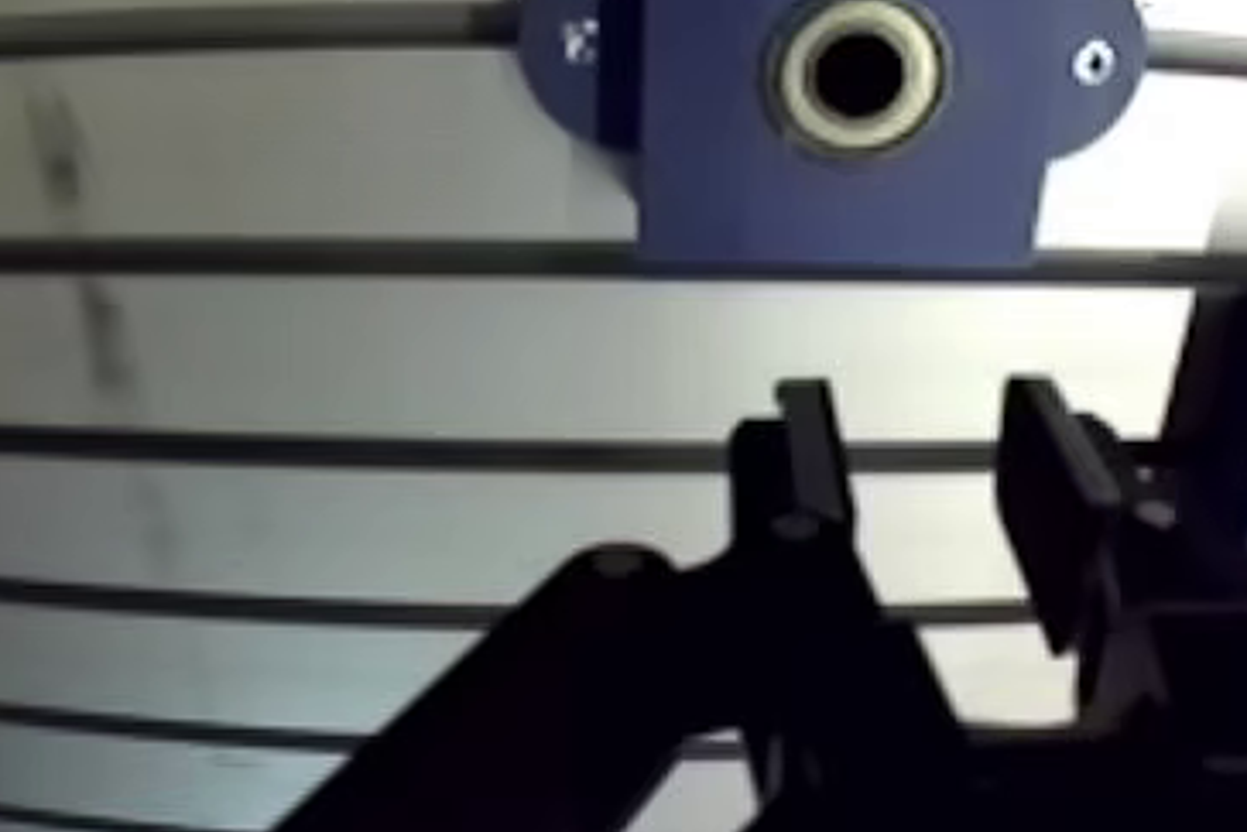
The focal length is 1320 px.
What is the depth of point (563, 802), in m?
0.113
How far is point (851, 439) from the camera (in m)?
0.293
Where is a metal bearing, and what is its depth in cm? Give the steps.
Location: (861, 59)
Edges: (769, 73), (947, 73)
Size in the image = 947 − 769 = 178 px
Physical size ≈ 3.1 cm
Distance = focal length × physical size ÷ size in the image = 1320 × 3.1 ÷ 178 = 23.0 cm
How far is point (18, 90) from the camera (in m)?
0.242
